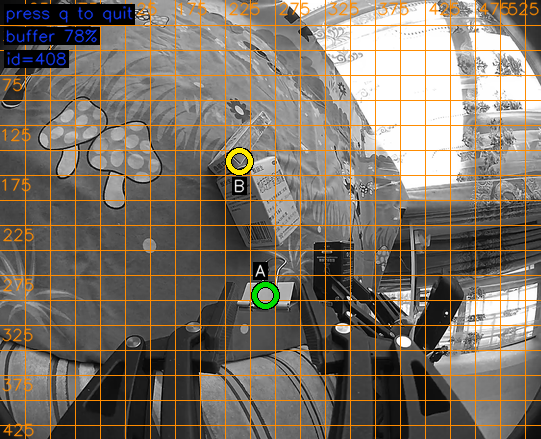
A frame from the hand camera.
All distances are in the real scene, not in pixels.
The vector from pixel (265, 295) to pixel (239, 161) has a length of 0.101m.
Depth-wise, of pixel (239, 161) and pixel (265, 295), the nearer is pixel (265, 295).
